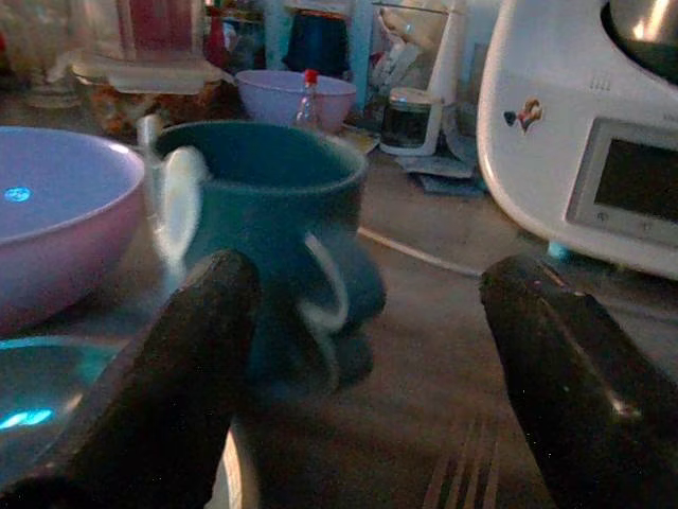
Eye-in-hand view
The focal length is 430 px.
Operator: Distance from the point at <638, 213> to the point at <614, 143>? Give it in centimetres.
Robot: ~4.5 cm
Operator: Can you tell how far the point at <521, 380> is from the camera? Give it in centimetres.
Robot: Maybe 7.9 cm.
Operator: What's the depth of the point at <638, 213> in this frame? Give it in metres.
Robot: It's about 0.251 m away.
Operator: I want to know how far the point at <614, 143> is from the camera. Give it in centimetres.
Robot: Somewhere near 25.9 cm.
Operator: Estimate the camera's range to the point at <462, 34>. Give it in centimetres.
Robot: Close to 45.0 cm.
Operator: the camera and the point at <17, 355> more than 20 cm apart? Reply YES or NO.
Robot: NO
